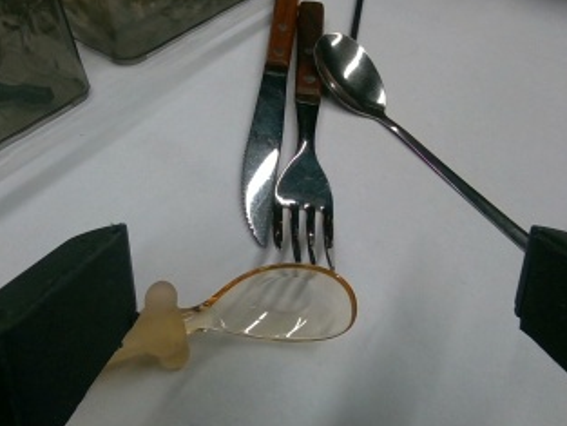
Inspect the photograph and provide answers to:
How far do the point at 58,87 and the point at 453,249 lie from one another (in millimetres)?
183

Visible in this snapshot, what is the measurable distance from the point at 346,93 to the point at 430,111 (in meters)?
0.05

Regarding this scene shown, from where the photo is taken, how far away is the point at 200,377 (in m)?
0.12

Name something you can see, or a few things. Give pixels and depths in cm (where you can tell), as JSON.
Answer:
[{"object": "fork", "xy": [305, 176], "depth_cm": 16.6}, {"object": "clear plastic spoon", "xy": [278, 309]}]

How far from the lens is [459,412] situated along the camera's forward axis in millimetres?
117

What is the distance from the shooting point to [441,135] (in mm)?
197

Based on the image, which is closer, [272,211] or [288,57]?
[272,211]

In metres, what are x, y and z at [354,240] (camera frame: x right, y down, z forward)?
(0.027, 0.011, 0.153)

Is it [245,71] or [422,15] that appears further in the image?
[422,15]

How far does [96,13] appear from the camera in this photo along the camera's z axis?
0.19 m

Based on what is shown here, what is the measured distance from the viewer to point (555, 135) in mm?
205

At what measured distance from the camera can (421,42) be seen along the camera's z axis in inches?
9.93

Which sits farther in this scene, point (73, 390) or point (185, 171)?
point (185, 171)

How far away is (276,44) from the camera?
21.7 centimetres

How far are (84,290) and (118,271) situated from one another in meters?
0.01

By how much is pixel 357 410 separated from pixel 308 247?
57 millimetres

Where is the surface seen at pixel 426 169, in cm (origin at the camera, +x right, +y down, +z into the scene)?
(6.6, -2.0, 18.0)

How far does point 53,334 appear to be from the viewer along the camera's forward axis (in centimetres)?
6.2
